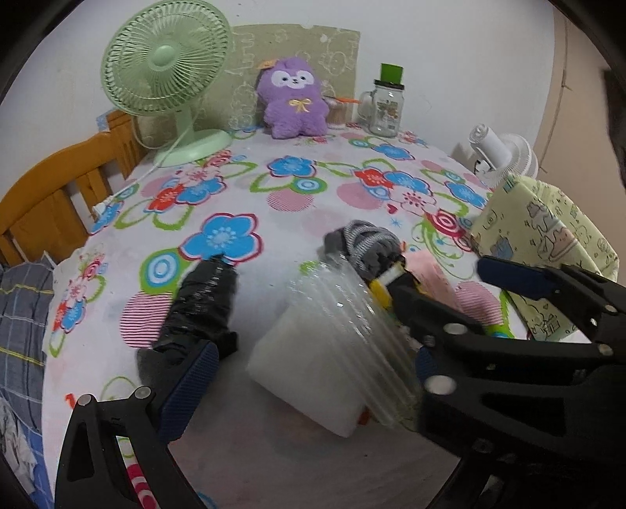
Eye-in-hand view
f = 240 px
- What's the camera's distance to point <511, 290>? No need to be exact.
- 12 centimeters.
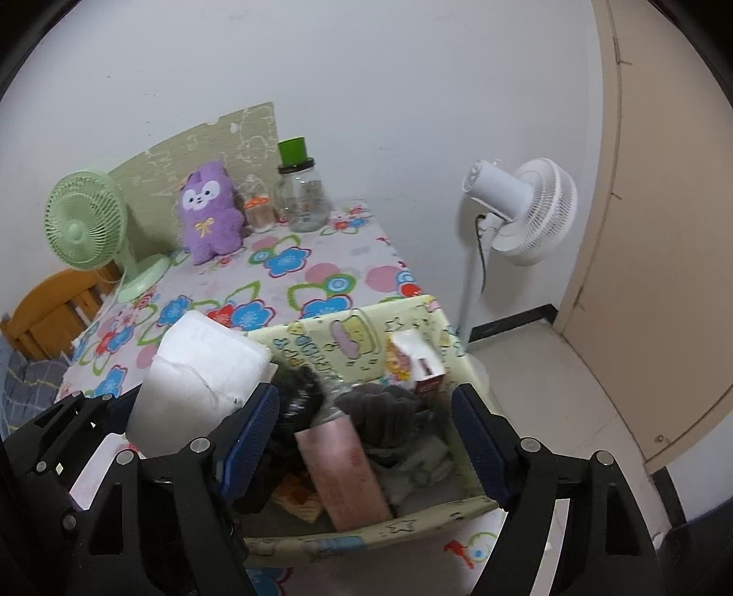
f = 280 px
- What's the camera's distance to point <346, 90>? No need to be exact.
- 48 centimeters.
